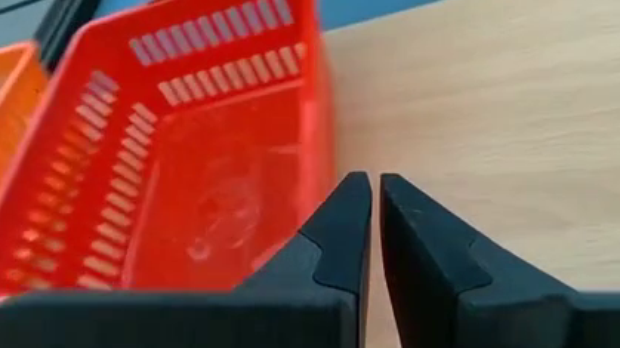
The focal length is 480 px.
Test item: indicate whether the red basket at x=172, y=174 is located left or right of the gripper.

Left

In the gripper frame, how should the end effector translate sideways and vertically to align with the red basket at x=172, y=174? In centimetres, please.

8.5 cm left, 4.7 cm down

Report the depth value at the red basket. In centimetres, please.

22.5 cm

